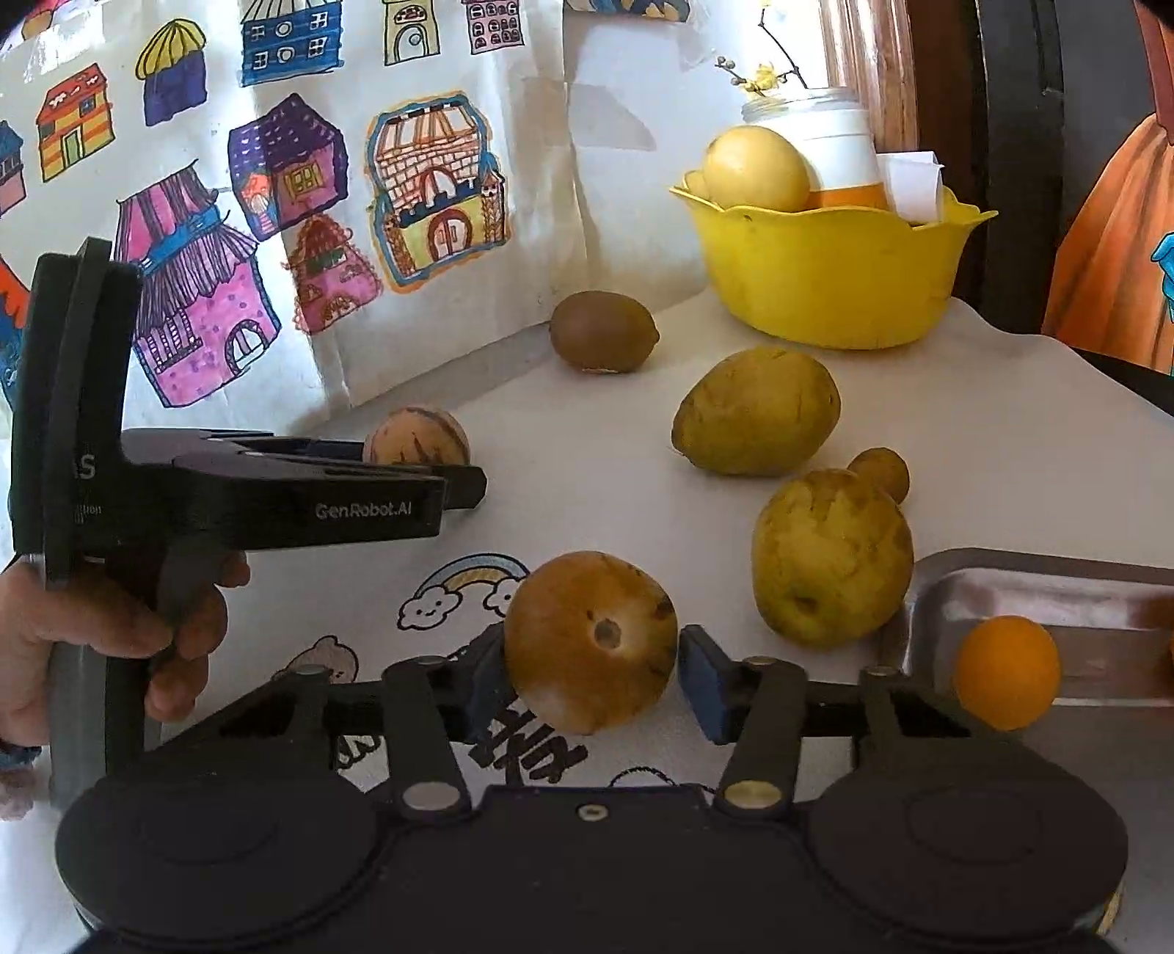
Query: If the camera faces along -z, as in OpenGL, which would have the smaller z coordinate, the kiwi near column 602, row 331 or the pear-like yellow fruit near column 830, row 558?
Result: The kiwi.
Query: If a radar at the camera scanned the scene, which of the white jar near column 837, row 155 or the pear-like yellow fruit near column 830, row 558 would give the shorter echo delay?
Result: The pear-like yellow fruit.
Query: If depth is the z coordinate along the optical axis, pointing away from the lens, is the depth of the brown-yellow round fruit near column 591, row 641 higher than that of the white jar near column 837, row 155?
Result: No.
Query: Sliding the brown-yellow round fruit near column 591, row 641 straight sideways in the image until it meets the pear-like yellow fruit near column 830, row 558, which direction would it travel: left or right?
Result: Right.
Query: Suppose the frame gets spun around a half turn. Would the large yellow-green fruit near column 756, row 412 then be to the left or right of the striped fruit near column 415, row 439?
Result: Left.
Query: To keep a tool well away from the small orange near column 1007, row 672, on which side of the large yellow-green fruit near column 756, row 412 should it wait, right or left in the image?
Result: Left.
